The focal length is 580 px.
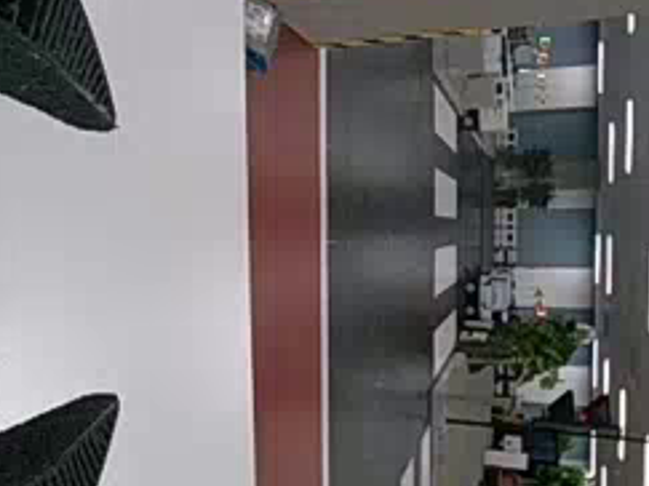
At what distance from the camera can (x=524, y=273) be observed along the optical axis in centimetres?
1110.0

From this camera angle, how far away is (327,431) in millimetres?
3150

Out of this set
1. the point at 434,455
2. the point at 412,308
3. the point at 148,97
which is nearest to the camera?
the point at 148,97

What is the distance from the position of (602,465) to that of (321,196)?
9309 mm

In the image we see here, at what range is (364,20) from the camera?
255.9cm

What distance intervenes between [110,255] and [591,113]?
37.354 ft

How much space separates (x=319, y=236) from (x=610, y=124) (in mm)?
8529

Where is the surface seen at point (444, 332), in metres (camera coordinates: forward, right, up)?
(7.210, 1.510, -1.124)

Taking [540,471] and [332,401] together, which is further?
[540,471]

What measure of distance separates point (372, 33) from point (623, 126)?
8.424 m

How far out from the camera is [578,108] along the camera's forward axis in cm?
1040.2

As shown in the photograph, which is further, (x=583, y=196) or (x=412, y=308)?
(x=583, y=196)

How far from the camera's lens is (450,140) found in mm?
7651

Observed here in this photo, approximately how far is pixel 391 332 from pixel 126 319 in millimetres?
4294

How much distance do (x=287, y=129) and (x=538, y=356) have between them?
277.75 inches

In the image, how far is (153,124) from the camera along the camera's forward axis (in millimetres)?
403

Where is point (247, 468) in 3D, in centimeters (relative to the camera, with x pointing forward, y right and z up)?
(52.8, -7.1, -20.7)

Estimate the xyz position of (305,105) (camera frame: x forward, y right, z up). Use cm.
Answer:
(293.9, -9.2, 69.0)

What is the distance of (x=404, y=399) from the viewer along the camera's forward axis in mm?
5042

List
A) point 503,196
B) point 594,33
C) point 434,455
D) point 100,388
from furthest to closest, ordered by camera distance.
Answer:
point 503,196
point 594,33
point 434,455
point 100,388

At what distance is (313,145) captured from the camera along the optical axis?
3.048 m

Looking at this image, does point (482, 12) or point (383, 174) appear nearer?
point (482, 12)

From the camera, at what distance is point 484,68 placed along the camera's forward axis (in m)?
7.487
